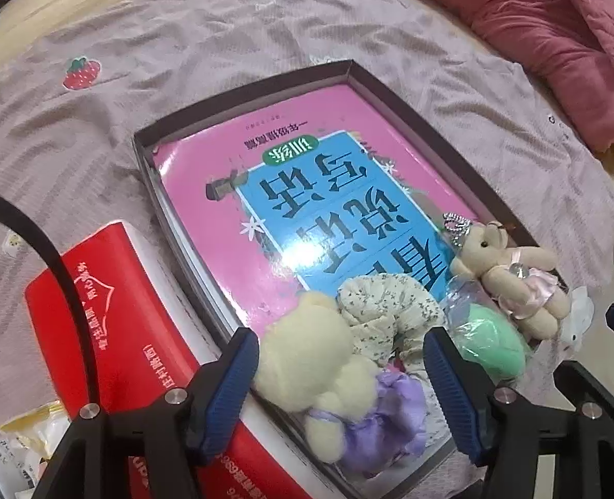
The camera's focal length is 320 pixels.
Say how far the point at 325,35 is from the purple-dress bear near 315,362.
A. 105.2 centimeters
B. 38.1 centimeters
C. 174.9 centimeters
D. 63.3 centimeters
B
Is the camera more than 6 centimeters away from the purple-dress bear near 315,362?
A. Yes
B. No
A
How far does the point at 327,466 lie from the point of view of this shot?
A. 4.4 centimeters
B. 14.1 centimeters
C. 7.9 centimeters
B
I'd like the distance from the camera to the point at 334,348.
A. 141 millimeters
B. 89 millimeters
A
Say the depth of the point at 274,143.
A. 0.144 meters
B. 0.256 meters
B
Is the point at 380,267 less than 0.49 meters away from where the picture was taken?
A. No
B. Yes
B
